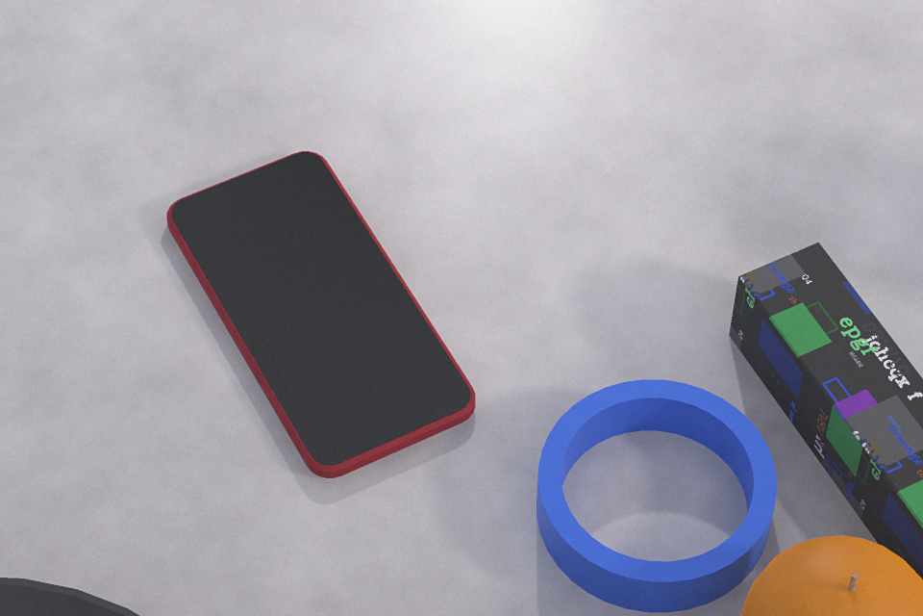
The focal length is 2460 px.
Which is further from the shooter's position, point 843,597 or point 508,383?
point 508,383

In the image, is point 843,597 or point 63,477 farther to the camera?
point 63,477

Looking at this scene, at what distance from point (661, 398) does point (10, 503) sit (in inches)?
10.44

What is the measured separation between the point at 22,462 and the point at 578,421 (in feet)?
0.74

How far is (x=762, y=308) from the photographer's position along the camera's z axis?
996 mm

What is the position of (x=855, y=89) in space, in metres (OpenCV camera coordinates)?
(0.179, -0.099, 1.121)

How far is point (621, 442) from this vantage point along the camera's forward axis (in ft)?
3.31

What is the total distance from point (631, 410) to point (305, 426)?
133 millimetres

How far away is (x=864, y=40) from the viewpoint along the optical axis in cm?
113.9

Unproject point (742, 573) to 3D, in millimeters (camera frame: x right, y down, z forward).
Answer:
(110, 104, 963)

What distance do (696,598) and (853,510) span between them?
0.08 meters

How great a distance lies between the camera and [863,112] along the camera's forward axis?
111.4 centimetres

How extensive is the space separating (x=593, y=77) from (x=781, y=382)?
0.19 meters

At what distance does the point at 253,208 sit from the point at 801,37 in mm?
271

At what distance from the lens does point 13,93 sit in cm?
111.7

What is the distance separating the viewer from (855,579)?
2.895 ft

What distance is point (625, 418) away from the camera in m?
1.00

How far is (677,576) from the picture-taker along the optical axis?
0.94 m

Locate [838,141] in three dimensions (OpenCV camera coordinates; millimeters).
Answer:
(169, -74, 1103)

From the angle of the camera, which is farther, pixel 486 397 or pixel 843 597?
pixel 486 397

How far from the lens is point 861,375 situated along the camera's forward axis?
0.98 meters
